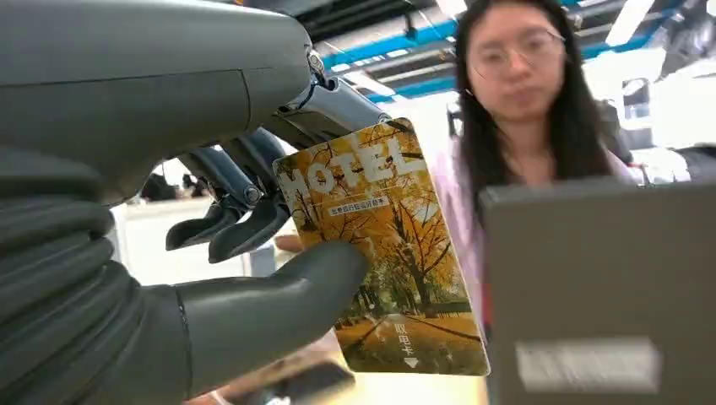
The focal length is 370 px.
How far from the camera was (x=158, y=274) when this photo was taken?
1.686 feet

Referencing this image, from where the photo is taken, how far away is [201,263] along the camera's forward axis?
1.857ft

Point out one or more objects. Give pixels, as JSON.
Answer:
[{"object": "hotel card", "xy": [384, 253]}]

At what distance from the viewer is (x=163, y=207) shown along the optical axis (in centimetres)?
52.9
